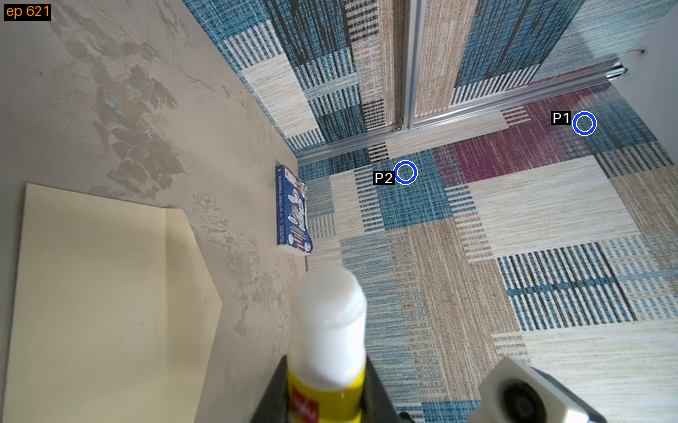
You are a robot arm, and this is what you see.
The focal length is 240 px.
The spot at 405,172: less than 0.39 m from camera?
no
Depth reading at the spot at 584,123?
About 0.642 m.
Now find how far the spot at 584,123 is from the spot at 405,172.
roughly 0.477 m
